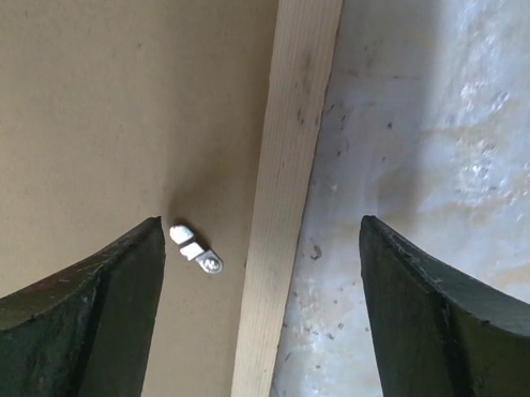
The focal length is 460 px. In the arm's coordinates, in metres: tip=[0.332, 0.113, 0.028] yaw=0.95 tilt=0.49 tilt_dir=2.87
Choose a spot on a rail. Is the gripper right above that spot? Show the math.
Rail: pixel (302, 63)
Going straight down, the gripper lands at: (268, 208)
Error right in the image ≈ 0.011 m
Error up in the image ≈ 0.051 m
Image right, in the arm's axes = (cos(yaw), sin(yaw)) = (cos(0.95), sin(0.95)) = (0.582, 0.813)
Image up, in the arm's axes = (-sin(yaw), cos(yaw)) = (-0.813, 0.582)
Move = error right · image right + error up · image up = 0.011 · (0.582, 0.813) + 0.051 · (-0.813, 0.582) = (-0.035, 0.039) m
New position = tip + move = (0.332, 0.113) + (-0.035, 0.039) = (0.297, 0.152) m
Length of the move = √((-0.035)² + 0.039²) = 0.052 m
Lined up (within 0.02 m)? 0.052 ≥ 0.02, so no
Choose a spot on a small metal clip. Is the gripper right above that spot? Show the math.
Small metal clip: pixel (194, 248)
Going straight down, the gripper lands at: (268, 208)
Error right in the image ≈ -0.027 m
Error up in the image ≈ -0.018 m
Image right, in the arm's axes = (cos(yaw), sin(yaw)) = (cos(0.95), sin(0.95)) = (0.582, 0.813)
Image up, in the arm's axes = (-sin(yaw), cos(yaw)) = (-0.813, 0.582)
Move = error right · image right + error up · image up = -0.027 · (0.582, 0.813) + (-0.018) · (-0.813, 0.582) = (-0.001, -0.032) m
New position = tip + move = (0.332, 0.113) + (-0.001, -0.032) = (0.331, 0.081) m
Length of the move = √((-0.001)² + (-0.032)²) = 0.032 m
Lined up (within 0.02 m)? 0.032 ≥ 0.02, so no
